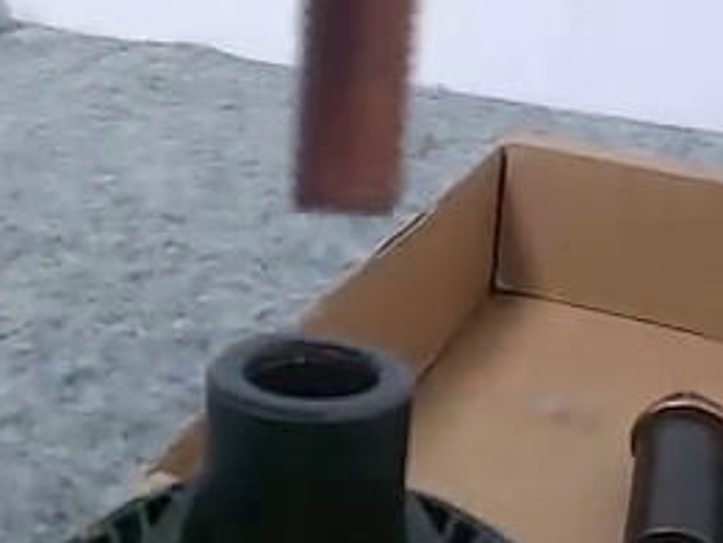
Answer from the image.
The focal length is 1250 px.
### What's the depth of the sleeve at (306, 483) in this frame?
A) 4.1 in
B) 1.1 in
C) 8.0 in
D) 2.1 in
A

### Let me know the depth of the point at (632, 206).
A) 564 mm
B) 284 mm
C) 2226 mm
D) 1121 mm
B

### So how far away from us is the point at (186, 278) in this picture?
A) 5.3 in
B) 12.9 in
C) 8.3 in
B

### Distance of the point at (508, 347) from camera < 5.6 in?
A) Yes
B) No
B

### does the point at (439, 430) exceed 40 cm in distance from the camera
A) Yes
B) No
B

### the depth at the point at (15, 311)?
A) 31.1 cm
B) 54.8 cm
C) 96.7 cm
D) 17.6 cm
A

